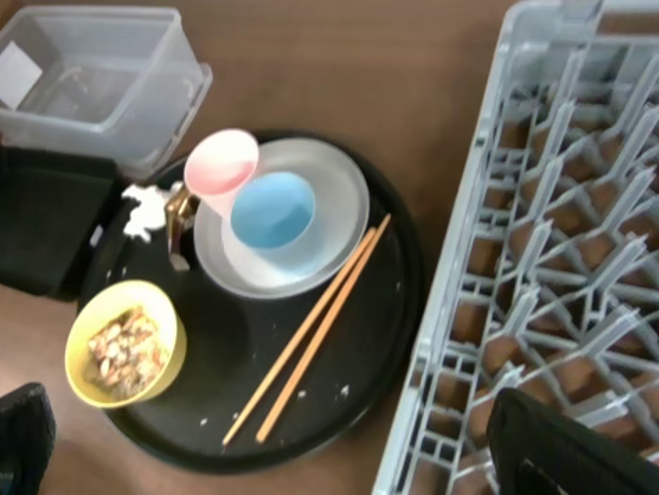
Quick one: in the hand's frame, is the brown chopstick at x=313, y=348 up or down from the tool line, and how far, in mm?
184 mm down
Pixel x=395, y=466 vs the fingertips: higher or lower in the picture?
lower
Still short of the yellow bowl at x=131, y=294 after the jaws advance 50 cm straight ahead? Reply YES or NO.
NO
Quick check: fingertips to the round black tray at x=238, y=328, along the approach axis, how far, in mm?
298 mm
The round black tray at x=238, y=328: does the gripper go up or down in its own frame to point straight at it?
down
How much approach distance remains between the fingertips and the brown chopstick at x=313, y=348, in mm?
260 mm
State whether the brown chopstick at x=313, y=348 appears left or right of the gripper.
right
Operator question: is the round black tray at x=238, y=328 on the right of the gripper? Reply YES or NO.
NO
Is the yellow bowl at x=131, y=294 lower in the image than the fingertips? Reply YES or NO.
NO
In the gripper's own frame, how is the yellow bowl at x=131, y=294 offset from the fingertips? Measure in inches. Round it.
5 in left, then 7 in down, then 13 in forward
